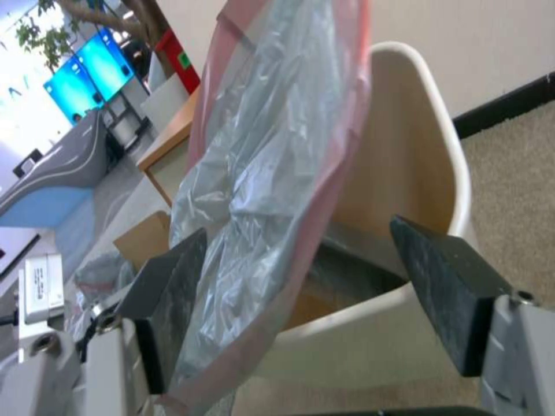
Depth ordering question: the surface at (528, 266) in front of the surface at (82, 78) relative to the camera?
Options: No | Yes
Yes
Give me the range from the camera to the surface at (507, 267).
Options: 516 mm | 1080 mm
516 mm
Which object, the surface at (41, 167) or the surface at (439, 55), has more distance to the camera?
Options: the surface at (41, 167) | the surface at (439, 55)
the surface at (41, 167)
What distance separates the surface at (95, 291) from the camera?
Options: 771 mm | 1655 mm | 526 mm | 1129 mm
1129 mm
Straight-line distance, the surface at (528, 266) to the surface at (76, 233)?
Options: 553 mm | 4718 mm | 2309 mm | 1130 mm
4718 mm
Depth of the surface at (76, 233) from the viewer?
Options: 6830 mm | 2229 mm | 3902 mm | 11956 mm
3902 mm
